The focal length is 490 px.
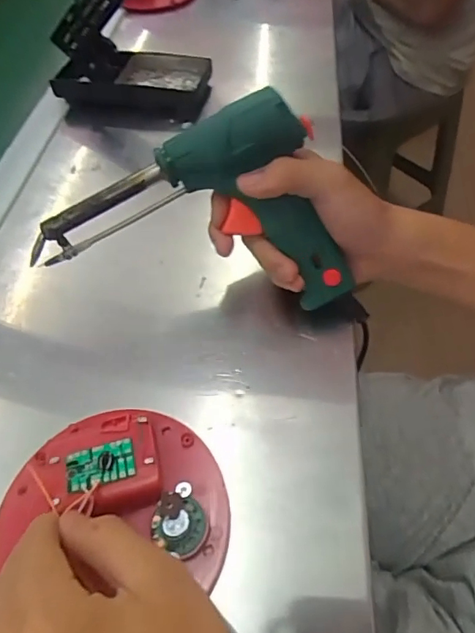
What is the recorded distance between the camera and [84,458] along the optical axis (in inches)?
10.80

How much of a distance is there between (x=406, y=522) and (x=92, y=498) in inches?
10.25

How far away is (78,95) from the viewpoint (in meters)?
0.519

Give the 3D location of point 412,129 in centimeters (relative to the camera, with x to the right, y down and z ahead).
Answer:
(36.1, -38.7, 97.3)

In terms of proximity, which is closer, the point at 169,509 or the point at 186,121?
the point at 169,509

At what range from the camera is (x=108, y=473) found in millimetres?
270

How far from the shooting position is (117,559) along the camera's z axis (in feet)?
0.699

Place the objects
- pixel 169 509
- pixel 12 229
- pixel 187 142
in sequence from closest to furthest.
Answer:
pixel 169 509
pixel 187 142
pixel 12 229

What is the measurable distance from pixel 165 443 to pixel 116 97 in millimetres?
391

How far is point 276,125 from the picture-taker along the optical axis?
293 mm

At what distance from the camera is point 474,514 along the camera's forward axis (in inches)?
15.17

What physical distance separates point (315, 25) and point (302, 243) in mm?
999

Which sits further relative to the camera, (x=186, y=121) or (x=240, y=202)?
(x=186, y=121)

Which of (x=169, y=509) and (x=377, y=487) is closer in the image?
(x=169, y=509)

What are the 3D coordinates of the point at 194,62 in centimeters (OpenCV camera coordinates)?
(-4.8, -28.6, 52.7)

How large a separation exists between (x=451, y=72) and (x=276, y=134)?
71.9 centimetres

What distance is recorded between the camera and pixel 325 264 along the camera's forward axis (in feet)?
1.069

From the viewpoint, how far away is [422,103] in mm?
898

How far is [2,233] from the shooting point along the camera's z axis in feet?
1.354

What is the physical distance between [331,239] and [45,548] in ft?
0.761

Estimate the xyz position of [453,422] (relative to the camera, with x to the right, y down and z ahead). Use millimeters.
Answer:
(180, 87, 409)

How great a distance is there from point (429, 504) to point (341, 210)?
9.88 inches

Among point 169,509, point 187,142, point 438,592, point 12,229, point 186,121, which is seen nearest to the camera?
point 169,509
